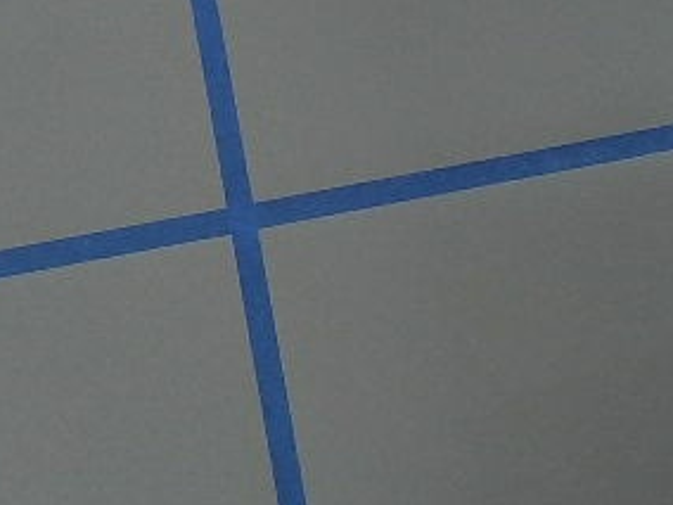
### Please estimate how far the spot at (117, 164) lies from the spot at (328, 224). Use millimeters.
82 mm

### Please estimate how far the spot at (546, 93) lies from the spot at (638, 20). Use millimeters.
48 mm

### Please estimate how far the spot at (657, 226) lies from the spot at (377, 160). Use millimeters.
112 mm

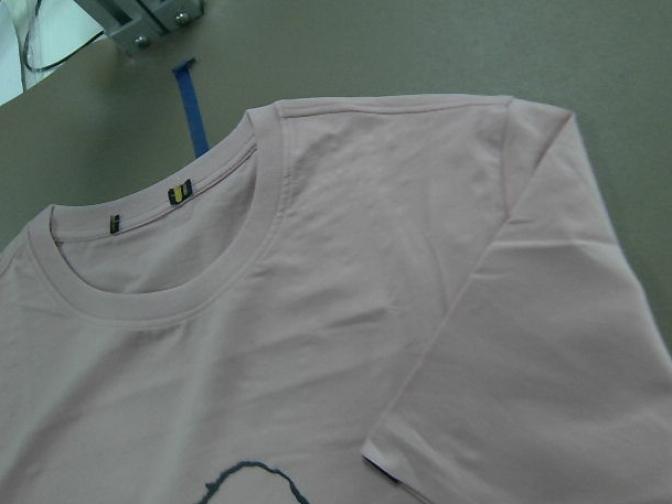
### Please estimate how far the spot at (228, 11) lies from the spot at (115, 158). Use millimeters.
126 mm

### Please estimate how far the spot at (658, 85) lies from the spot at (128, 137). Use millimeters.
312 mm

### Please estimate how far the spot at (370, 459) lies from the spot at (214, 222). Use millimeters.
158 mm

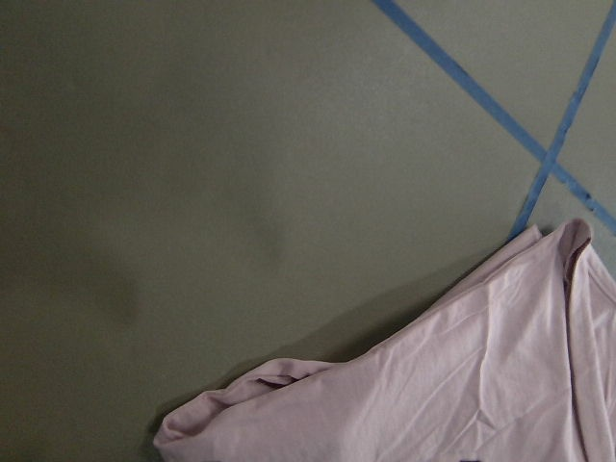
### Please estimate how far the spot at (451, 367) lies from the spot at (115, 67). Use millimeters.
242 mm

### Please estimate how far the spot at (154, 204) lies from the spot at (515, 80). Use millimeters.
242 mm

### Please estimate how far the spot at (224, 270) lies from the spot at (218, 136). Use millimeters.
66 mm

